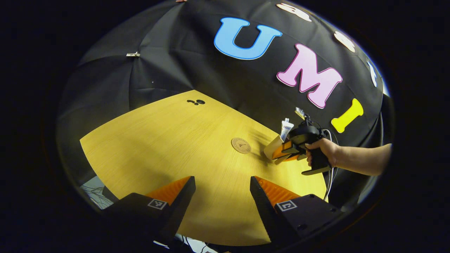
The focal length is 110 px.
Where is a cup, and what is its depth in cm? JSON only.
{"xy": [273, 148], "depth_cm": 40.0}
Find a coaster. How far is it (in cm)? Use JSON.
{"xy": [240, 145], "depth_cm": 45.4}
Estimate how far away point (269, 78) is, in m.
0.517
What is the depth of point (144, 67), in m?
0.460
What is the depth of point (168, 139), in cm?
31.6
